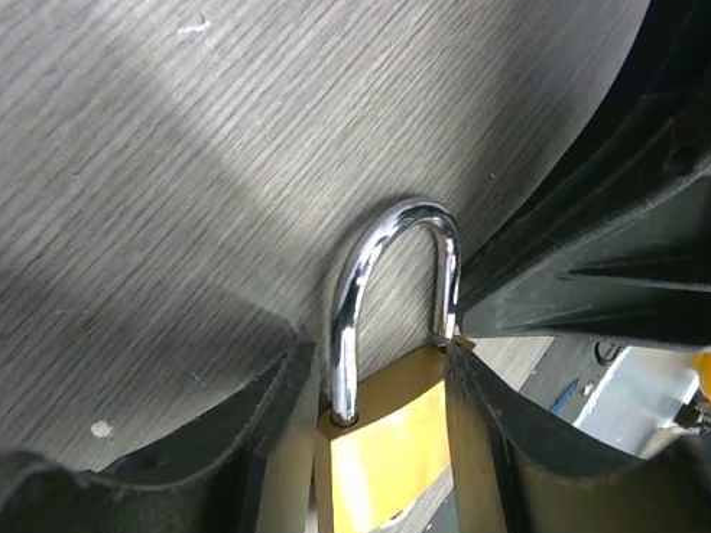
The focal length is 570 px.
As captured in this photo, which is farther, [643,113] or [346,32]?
[643,113]

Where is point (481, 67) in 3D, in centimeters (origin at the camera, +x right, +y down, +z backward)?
(3.6, -5.6, -15.9)

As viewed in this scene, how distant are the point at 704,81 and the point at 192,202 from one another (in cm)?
12.0

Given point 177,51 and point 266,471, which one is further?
point 177,51

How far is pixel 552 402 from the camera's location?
12.60 inches

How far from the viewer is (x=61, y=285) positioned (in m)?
0.103

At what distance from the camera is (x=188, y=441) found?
8.0 cm

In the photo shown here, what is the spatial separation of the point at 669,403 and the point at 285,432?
0.651 meters

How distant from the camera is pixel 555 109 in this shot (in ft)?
0.645

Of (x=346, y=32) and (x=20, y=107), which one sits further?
(x=346, y=32)

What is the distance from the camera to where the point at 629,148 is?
0.484 ft

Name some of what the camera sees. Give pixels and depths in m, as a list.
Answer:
- shackle (389, 227): 0.150 m

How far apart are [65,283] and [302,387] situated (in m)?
0.046

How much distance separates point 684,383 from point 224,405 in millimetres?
683

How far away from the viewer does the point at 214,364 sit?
0.134 meters

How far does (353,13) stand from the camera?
12.2 cm

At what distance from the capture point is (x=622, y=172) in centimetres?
14.5

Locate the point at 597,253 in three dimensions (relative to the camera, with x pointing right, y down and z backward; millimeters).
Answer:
(69, -4, -158)
